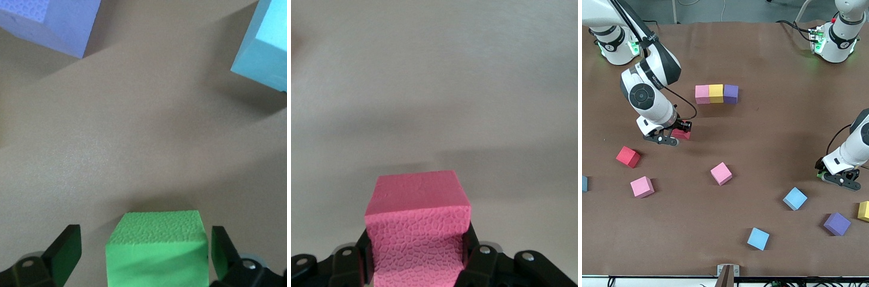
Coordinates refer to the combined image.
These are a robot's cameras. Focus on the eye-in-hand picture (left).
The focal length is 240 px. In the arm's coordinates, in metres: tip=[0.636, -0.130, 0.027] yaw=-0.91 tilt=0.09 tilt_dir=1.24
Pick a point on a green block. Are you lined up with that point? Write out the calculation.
Green block: at (158, 253)
Where the gripper would land: (145, 240)
Gap right in the image ≈ 0.010 m
Gap up in the image ≈ 0.003 m
Image right, in the arm's axes = (cos(yaw), sin(yaw)) = (cos(-0.91), sin(-0.91)) = (0.614, -0.790)
Image up, in the arm's axes = (-sin(yaw), cos(yaw)) = (0.790, 0.614)
Move = gap right · image right + gap up · image up = 0.010 · (0.614, -0.790) + 0.003 · (0.790, 0.614) = (0.009, -0.006) m
New position = tip + move = (0.636, -0.130) + (0.009, -0.006) = (0.645, -0.136) m
Distance to move = √(0.009² + (-0.006)²) = 0.011 m
Lined up (within 0.02 m)? 0.011 < 0.02, so yes
